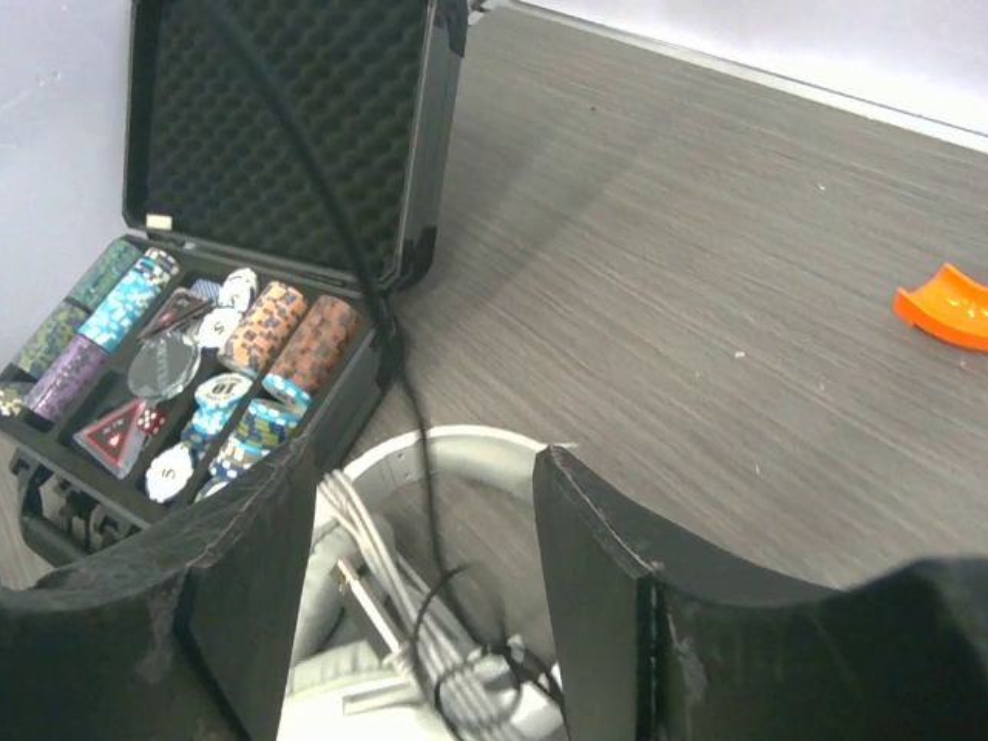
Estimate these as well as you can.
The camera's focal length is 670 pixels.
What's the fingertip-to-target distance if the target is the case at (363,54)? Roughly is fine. About 16 inches.
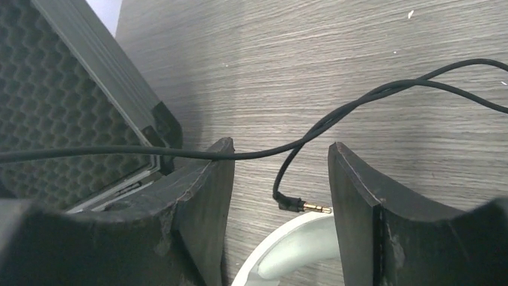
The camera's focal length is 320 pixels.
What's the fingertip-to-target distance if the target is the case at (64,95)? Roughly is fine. About 11 inches.
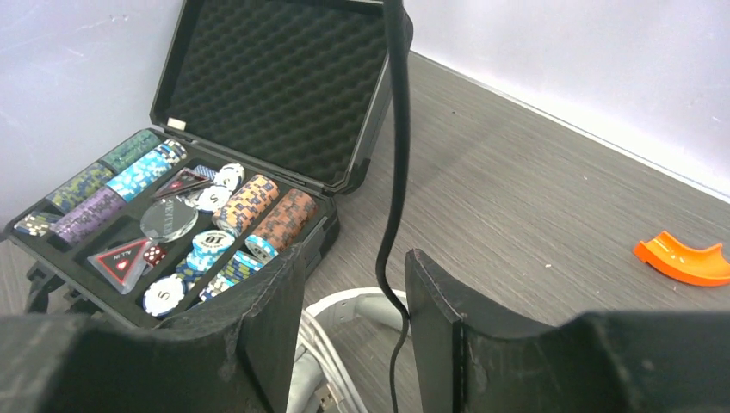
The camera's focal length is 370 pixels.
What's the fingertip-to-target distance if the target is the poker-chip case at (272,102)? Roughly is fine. About 15 inches.
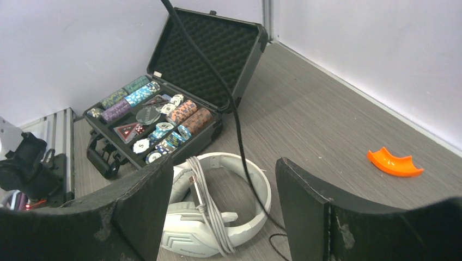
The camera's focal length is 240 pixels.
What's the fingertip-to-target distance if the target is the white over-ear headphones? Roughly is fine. About 9 inches.
